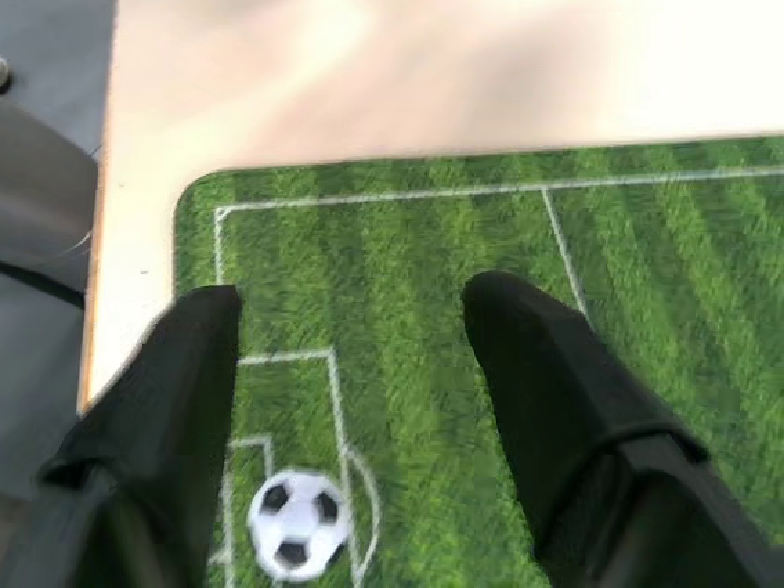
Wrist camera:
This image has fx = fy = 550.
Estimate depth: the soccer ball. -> 14.2cm.
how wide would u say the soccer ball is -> 2.7cm.
